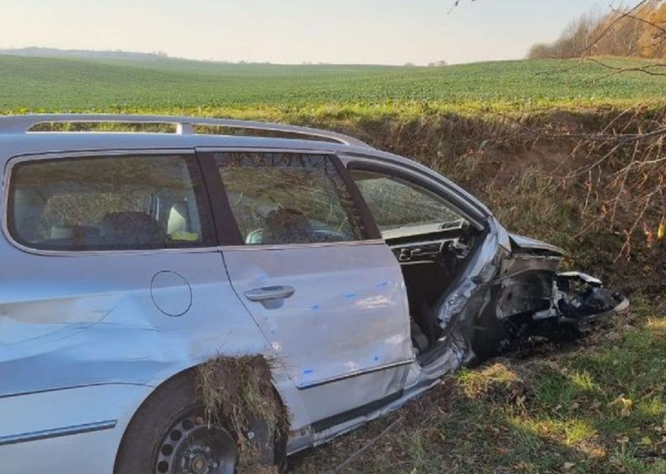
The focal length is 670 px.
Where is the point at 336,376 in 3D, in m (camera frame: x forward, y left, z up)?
(3.44, -0.02, -0.72)

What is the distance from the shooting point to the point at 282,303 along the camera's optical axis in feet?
10.5

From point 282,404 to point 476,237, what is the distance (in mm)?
2177

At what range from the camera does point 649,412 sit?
4010mm

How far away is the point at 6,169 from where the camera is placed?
2681 mm

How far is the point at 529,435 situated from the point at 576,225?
6.56 meters

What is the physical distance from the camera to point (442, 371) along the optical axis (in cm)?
435

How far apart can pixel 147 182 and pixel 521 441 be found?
2.46 metres

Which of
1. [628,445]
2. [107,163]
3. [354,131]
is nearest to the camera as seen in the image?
[107,163]

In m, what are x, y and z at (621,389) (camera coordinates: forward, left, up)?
(4.38, -1.88, -0.99)

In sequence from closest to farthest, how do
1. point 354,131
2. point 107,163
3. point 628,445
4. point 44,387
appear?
1. point 44,387
2. point 107,163
3. point 628,445
4. point 354,131

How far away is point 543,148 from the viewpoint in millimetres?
11071

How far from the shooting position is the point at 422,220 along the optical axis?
5.50 meters

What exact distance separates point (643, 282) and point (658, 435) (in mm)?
5586

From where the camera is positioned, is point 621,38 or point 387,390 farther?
point 621,38

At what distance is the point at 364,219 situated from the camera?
3827 millimetres

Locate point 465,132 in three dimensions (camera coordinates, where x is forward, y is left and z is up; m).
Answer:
(10.90, -2.15, 1.69)

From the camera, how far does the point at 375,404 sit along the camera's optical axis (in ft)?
12.3

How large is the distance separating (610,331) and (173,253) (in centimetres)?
408

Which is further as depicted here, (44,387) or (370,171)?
(370,171)

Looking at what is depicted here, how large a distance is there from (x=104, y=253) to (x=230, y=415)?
92 cm

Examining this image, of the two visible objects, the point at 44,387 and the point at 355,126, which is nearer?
the point at 44,387

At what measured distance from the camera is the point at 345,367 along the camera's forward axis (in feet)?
11.4
